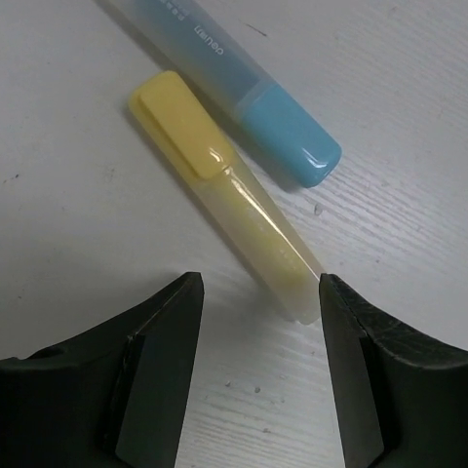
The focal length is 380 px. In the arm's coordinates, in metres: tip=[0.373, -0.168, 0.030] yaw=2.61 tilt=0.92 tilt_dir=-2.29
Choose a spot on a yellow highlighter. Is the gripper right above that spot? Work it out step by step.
Yellow highlighter: at (165, 104)
Where the gripper would land: (251, 277)
Error right in the image ≈ -0.036 m
Error up in the image ≈ 0.067 m
Image right, in the arm's axes = (cos(yaw), sin(yaw)) = (cos(2.61), sin(2.61)) = (-0.862, 0.507)
Image up, in the arm's axes = (-sin(yaw), cos(yaw)) = (-0.507, -0.862)
Move = error right * image right + error up * image up = -0.036 * (-0.862, 0.507) + 0.067 * (-0.507, -0.862) = (-0.003, -0.076) m
New position = tip + move = (0.373, -0.168) + (-0.003, -0.076) = (0.370, -0.244) m
Distance to move = sqrt((-0.003)^2 + (-0.076)^2) = 0.076 m
Lined up (within 0.02 m)? 0.076 >= 0.02, so no
